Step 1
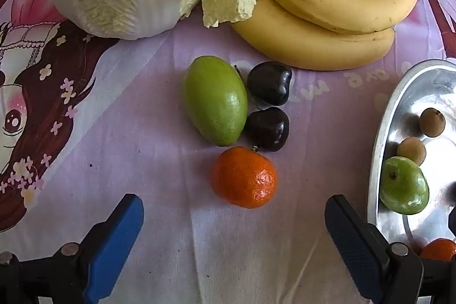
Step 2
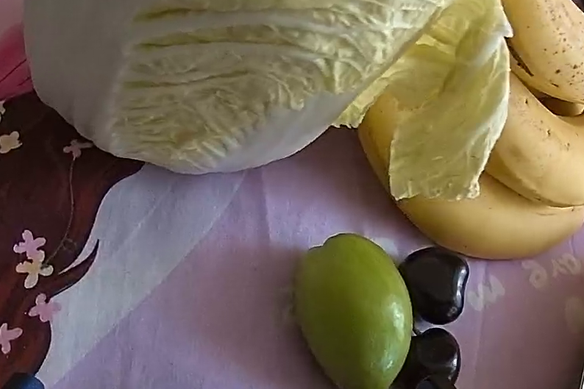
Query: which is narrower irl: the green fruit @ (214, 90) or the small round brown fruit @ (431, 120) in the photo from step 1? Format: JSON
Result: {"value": "small round brown fruit"}
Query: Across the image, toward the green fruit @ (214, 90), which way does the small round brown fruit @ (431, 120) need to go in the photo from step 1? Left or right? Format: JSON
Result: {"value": "left"}
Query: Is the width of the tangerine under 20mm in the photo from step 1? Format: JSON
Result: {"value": false}
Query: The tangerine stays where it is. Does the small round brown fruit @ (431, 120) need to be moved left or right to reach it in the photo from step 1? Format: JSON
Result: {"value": "left"}
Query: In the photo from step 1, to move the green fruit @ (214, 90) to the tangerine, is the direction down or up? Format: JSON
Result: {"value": "down"}
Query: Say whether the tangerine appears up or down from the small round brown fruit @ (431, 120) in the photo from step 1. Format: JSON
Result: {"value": "down"}
